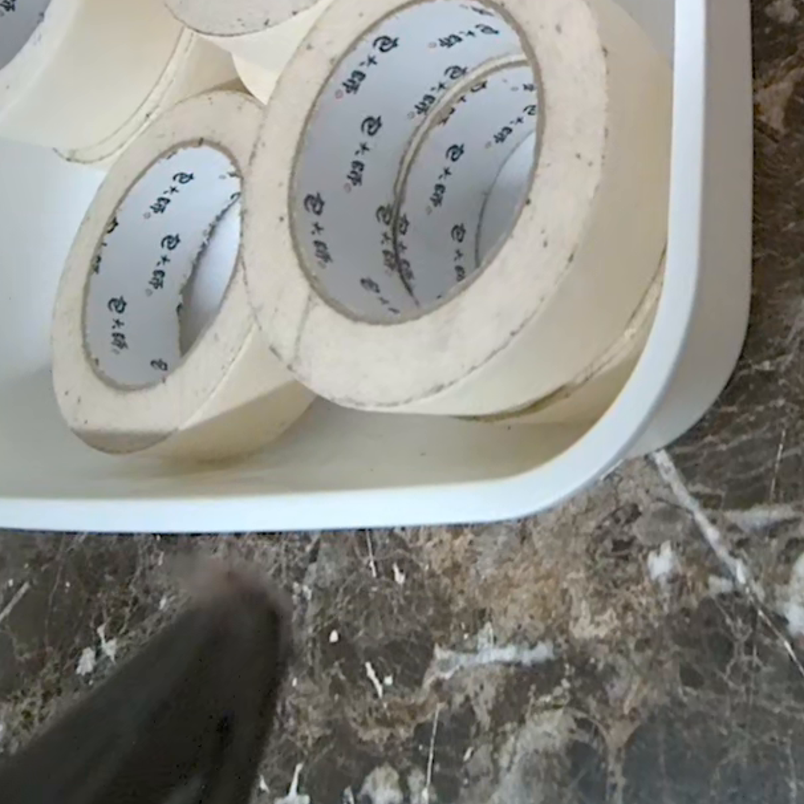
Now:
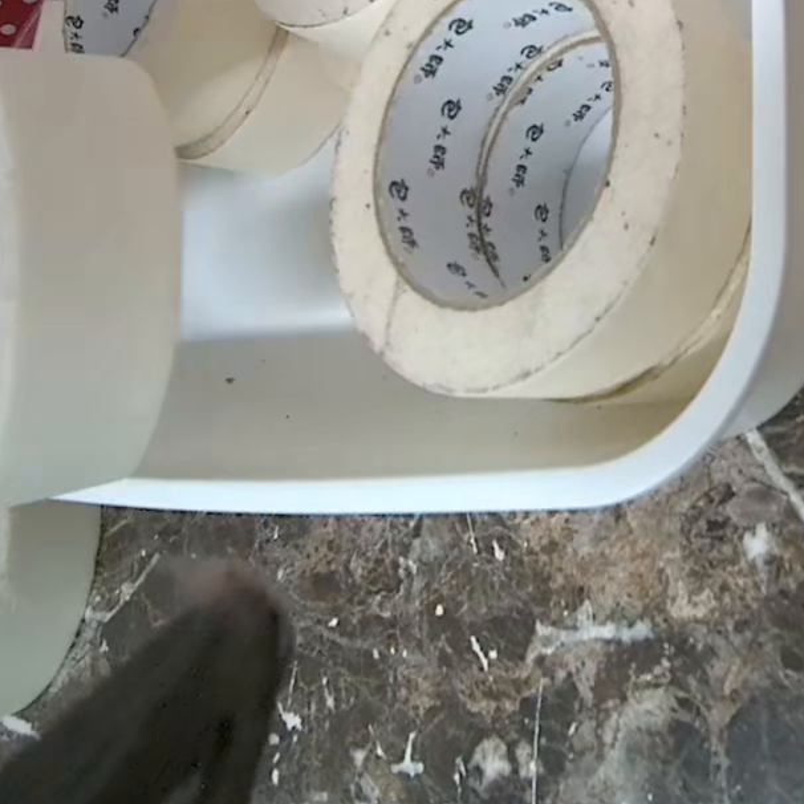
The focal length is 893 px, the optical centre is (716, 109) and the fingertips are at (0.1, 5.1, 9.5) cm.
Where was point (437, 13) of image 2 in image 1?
[362, 30]
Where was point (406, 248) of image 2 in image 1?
[319, 262]
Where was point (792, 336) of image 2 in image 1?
[703, 353]
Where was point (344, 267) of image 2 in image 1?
[254, 280]
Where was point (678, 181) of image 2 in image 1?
[598, 201]
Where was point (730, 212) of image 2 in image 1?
[646, 236]
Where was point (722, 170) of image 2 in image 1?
[640, 193]
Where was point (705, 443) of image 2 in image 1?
[613, 459]
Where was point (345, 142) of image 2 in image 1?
[260, 154]
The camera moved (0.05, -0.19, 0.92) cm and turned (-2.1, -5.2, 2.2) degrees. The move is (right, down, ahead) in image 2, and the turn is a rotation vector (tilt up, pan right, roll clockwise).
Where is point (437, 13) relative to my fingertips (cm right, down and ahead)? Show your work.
In image 1: (362, 30)
Lens distortion: small, but non-square pixels can throw off triangulation
Depth ≈ 24.4 cm
Right of the camera ≈ -7.7 cm
Down from the camera ≈ -2.4 cm
Offset = (right, down, depth) − fingertips = (-7.7, -2.4, 24.4) − (0.1, 5.1, 9.5) = (-7.8, -7.5, 14.9) cm
Between the fingers? no
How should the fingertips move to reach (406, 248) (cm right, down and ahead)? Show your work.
In image 1: (319, 262)
Lens distortion: small, but non-square pixels can throw off triangulation
Depth ≈ 23.2 cm
Right of the camera ≈ -8.1 cm
Down from the camera ≈ 3.4 cm
Offset = (right, down, depth) − fingertips = (-8.1, 3.4, 23.2) − (0.1, 5.1, 9.5) = (-8.2, -1.7, 13.7) cm
Between the fingers? no
